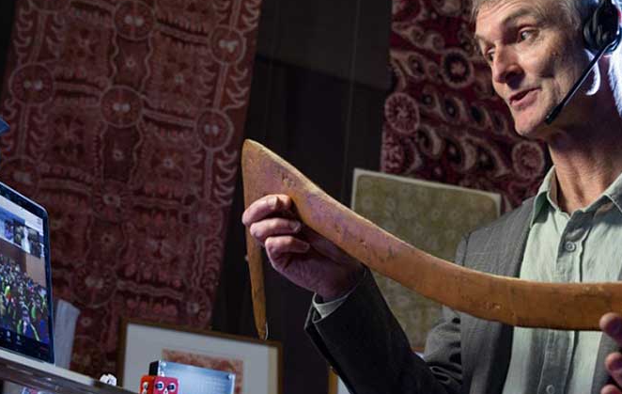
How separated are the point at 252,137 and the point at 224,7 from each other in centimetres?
66

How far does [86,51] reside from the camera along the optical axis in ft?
14.5

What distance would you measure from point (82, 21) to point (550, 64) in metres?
3.21

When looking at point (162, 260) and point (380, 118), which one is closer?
point (162, 260)

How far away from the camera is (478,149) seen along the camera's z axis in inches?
209

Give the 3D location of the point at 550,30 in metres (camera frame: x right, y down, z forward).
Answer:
(0.41, -0.29, 1.69)

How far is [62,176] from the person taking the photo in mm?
4221

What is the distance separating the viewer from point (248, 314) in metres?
4.58

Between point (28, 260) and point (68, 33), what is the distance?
2910mm

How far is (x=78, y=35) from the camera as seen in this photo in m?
4.43

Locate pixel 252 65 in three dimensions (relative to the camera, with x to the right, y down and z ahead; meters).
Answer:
(-0.30, -0.66, 4.85)

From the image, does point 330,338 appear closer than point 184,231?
Yes

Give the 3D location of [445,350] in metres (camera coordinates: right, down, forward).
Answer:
(0.24, 0.27, 1.69)

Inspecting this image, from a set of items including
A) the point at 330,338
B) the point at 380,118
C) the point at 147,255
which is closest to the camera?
the point at 330,338

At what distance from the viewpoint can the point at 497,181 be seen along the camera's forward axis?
5.30 meters

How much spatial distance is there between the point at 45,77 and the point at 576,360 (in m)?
3.39

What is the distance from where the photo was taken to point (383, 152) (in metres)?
5.06

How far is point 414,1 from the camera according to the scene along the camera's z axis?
17.6 feet

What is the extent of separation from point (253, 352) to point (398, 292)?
844 millimetres

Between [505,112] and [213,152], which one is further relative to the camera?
[505,112]

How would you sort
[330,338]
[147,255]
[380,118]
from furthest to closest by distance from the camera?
[380,118] > [147,255] > [330,338]

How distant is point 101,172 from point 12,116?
45cm

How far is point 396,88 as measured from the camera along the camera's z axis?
5162 millimetres
